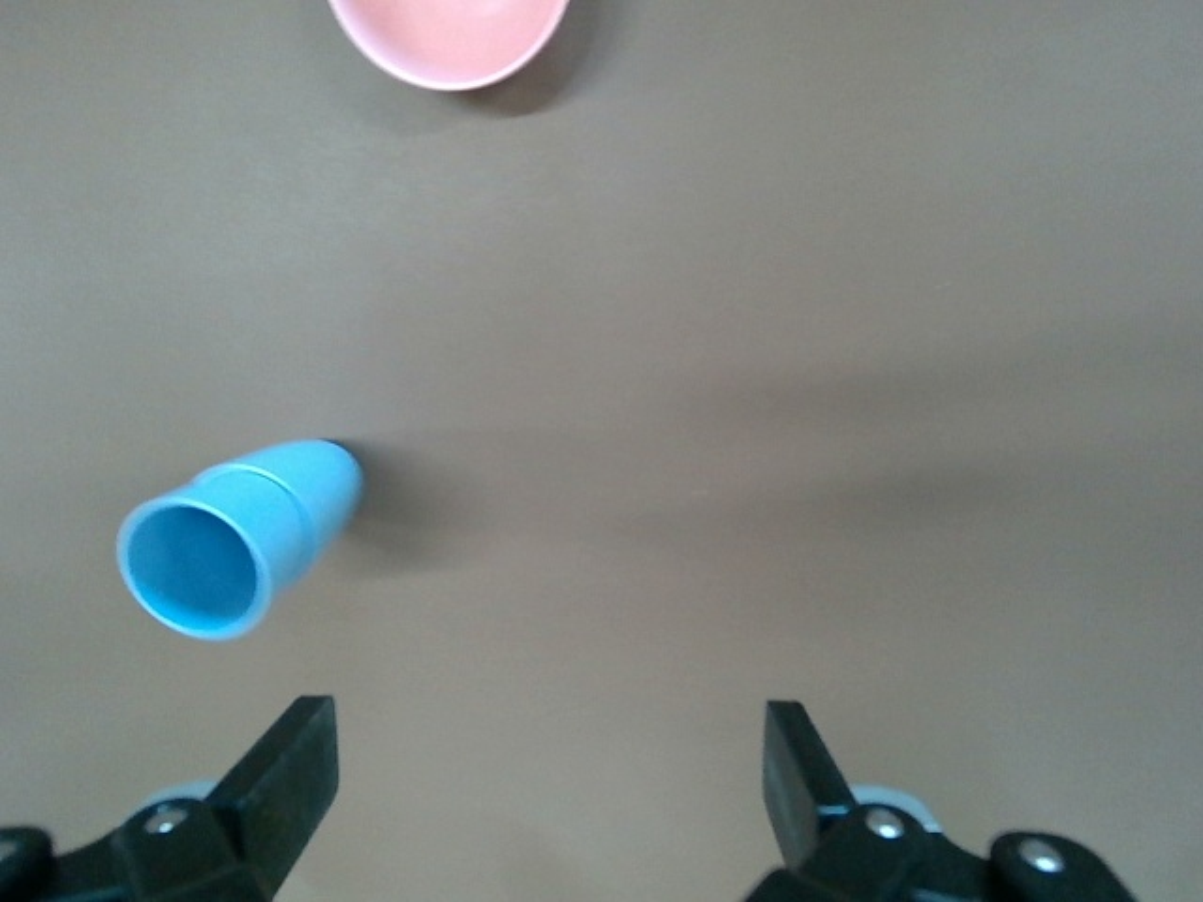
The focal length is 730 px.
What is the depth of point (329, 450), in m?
0.488
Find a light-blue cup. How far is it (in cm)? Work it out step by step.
Position in the image: (211, 549)
Endpoints: (136, 599), (362, 479)
Span in the image = √((362 − 136)² + (599 − 479)²) = 256 px
Actual span ≈ 15.4 cm
Depth = focal length × actual span / span in the image = 730 × 15.4 / 256 = 43.9 cm
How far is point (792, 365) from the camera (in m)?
0.474
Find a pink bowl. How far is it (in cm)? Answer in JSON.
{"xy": [444, 46], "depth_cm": 41.6}
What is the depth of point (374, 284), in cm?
47.6
